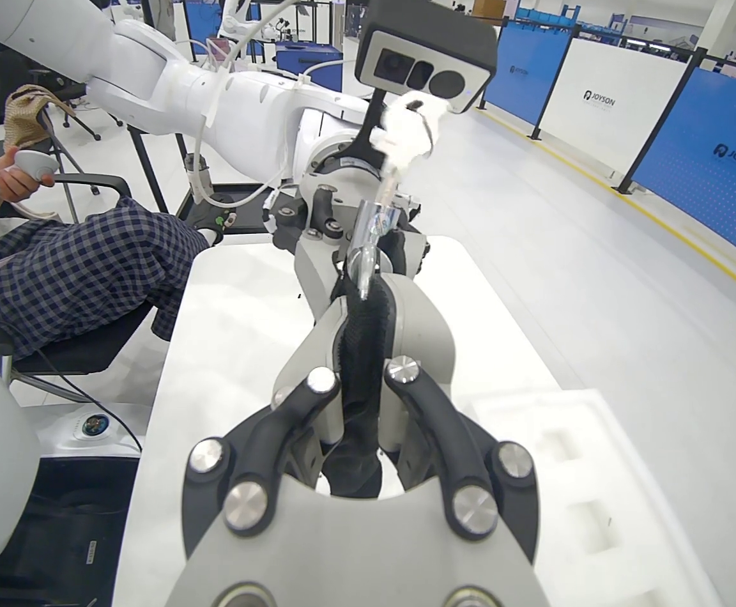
Of the two, the spot at pixel (368, 348) and the spot at pixel (524, 159), the farther is the spot at pixel (524, 159).
Of the two, the spot at pixel (445, 215) and the spot at pixel (377, 349), the farther is the spot at pixel (445, 215).
Of the two, the spot at pixel (666, 195) and the spot at pixel (483, 339), the farther is the spot at pixel (666, 195).
The direct distance between the spot at pixel (524, 159) and the spot at pixel (445, 215) works out to 1.8 meters.
Straight-line distance, the spot at pixel (641, 43) to the spot at pixel (377, 349): 4.1 meters.
Measured point to point, the spot at pixel (666, 195) and the spot at pixel (483, 339) are 3.2 meters apart.
